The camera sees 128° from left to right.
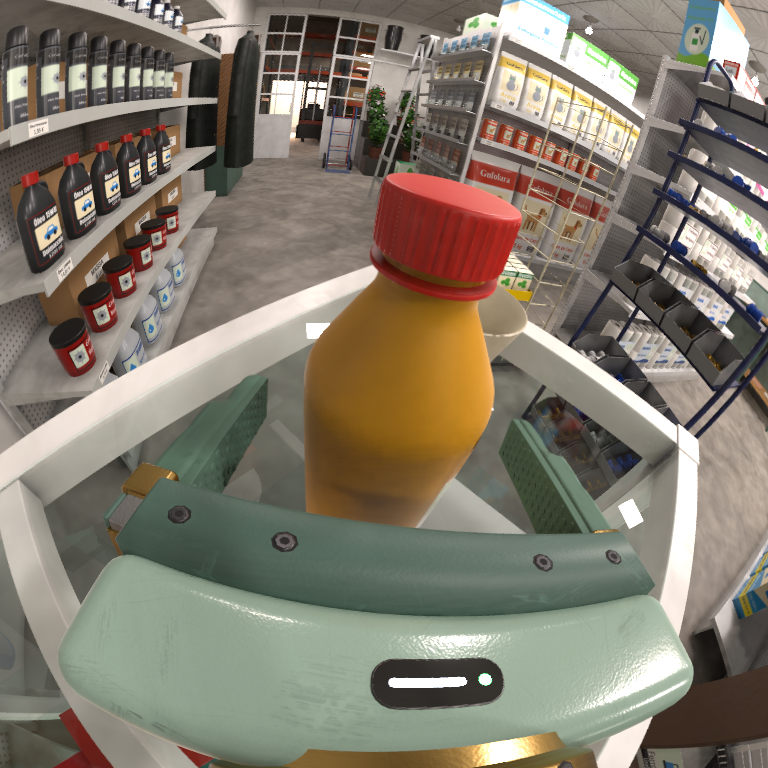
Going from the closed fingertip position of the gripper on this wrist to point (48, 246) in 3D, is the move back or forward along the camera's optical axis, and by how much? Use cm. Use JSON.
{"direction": "forward", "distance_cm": 33.4}

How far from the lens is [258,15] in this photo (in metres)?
3.125

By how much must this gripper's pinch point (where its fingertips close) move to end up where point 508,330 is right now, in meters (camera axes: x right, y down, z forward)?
(0.114, -0.066, 0.155)

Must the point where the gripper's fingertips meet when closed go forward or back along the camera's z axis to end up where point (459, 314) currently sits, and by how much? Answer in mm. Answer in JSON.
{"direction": "back", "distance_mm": 71}

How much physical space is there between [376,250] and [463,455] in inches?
2.55

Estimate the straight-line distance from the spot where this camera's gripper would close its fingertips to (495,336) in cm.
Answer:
14.1

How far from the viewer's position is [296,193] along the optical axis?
3.583 meters

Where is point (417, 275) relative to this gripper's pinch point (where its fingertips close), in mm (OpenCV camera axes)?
(5, -40, -78)

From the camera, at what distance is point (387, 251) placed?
7.2cm

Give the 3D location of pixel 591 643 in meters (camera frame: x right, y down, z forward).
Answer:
(0.035, 0.044, 0.039)

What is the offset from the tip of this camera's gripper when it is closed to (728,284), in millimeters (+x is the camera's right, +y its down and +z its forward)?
(956, -292, 432)

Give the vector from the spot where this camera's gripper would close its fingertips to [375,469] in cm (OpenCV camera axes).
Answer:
(-0.5, 0.9, -5.6)

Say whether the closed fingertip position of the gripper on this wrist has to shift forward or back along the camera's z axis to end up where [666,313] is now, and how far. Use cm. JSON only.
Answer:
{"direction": "forward", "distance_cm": 63.2}

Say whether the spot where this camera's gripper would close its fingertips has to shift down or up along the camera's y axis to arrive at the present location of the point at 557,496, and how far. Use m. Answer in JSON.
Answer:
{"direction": "down", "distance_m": 0.023}

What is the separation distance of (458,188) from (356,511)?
109 millimetres

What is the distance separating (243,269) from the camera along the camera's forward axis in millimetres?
2118

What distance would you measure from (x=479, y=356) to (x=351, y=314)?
37mm

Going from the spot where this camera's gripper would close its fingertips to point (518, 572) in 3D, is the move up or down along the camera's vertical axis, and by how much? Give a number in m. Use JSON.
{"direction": "down", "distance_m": 0.021}

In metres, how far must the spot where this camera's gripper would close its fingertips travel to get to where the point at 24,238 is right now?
0.919

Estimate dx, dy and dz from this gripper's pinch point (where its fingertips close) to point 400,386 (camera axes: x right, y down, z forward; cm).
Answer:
(0.1, -1.5, -6.7)
